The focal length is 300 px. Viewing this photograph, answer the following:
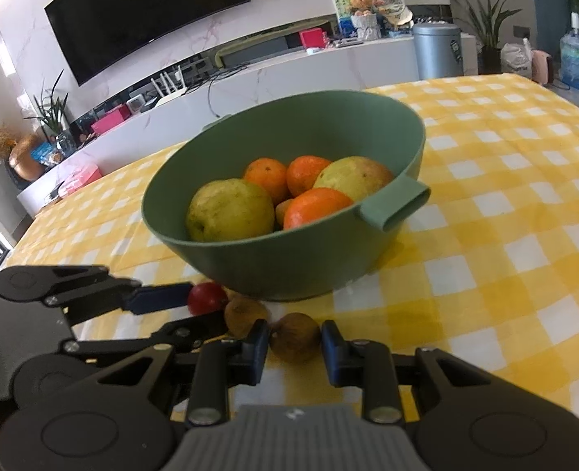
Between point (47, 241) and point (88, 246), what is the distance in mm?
187

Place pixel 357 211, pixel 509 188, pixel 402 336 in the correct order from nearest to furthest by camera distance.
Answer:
pixel 357 211, pixel 402 336, pixel 509 188

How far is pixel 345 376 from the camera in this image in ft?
0.30

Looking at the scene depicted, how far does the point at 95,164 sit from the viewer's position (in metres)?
1.71

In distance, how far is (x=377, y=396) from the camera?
0.06 m

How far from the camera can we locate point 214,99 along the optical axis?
151.5 cm

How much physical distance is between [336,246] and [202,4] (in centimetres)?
177.6

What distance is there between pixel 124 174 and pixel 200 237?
39.3cm

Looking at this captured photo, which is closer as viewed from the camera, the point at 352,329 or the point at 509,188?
the point at 352,329

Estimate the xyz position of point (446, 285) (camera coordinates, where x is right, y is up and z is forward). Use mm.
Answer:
(97, -30, 172)

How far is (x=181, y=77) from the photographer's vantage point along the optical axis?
1593 millimetres

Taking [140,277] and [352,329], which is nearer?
[352,329]

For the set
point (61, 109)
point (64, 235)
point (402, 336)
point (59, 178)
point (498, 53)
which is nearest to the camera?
point (402, 336)

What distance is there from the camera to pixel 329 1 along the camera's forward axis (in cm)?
137.0

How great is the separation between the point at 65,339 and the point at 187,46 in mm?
1895

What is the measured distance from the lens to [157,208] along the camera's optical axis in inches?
7.86

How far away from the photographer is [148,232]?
31.8 centimetres

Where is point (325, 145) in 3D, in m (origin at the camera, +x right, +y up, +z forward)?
(0.033, 0.084, 0.275)

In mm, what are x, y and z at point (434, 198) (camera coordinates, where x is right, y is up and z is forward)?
(118, 32, 230)

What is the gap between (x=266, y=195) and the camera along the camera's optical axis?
22.5cm

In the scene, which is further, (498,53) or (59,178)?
(59,178)

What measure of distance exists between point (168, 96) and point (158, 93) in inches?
4.93

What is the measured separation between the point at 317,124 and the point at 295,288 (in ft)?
0.54
